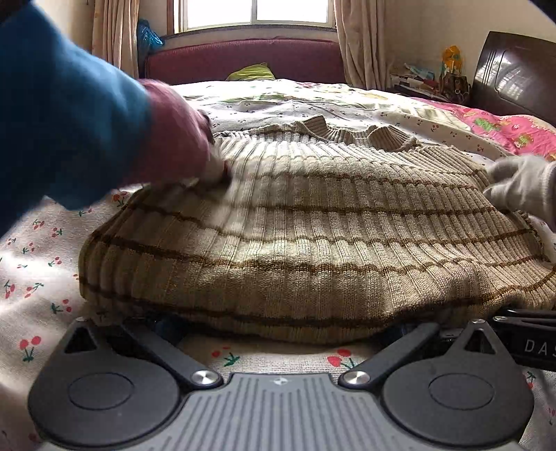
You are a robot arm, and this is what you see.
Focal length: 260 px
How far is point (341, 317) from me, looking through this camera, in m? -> 0.10 m.
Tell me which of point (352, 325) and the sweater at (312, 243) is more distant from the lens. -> The sweater at (312, 243) is the farther one.
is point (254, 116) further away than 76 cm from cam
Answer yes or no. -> No.
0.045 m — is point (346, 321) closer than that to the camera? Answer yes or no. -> No.
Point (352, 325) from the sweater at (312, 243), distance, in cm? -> About 4 cm.
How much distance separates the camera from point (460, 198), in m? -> The camera is 0.16 m from point (460, 198).
